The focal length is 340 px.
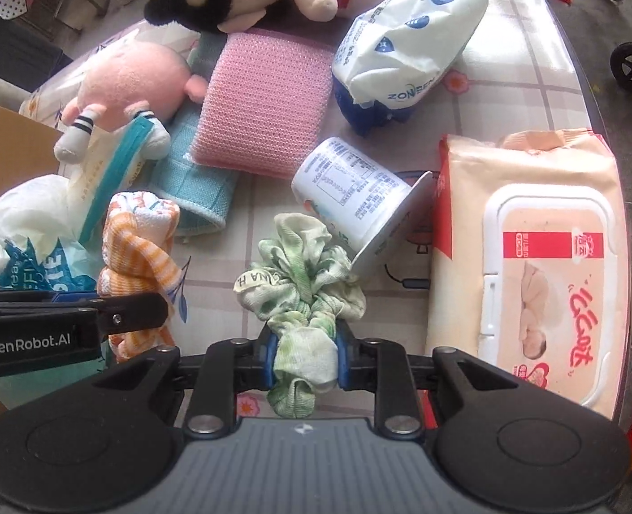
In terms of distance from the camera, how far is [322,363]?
122mm

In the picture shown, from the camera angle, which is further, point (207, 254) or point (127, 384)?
point (207, 254)

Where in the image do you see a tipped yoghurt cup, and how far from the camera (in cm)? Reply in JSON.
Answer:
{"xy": [357, 194], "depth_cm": 15.9}

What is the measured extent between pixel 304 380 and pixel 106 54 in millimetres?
260

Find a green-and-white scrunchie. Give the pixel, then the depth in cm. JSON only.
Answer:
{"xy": [303, 279], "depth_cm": 15.0}

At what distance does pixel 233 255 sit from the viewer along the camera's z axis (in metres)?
0.226

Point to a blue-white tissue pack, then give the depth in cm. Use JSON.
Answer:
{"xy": [406, 41], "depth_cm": 13.0}

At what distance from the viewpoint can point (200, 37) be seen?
24.7cm

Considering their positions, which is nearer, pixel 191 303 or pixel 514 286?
pixel 514 286

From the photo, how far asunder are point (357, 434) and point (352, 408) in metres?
0.152

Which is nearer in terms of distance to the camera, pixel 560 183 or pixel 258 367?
pixel 258 367

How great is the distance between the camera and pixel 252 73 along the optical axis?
0.190m

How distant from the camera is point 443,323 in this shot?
14.8 cm

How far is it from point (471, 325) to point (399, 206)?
0.209 ft

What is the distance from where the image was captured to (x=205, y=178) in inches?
8.75

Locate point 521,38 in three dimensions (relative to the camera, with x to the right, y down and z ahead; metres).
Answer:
(0.155, -0.161, 0.175)

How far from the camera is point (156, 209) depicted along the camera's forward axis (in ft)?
0.538

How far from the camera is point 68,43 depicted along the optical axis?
1094mm

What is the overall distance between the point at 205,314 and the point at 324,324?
0.403 ft

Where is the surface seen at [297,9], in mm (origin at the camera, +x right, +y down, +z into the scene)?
(-13, -204, 221)
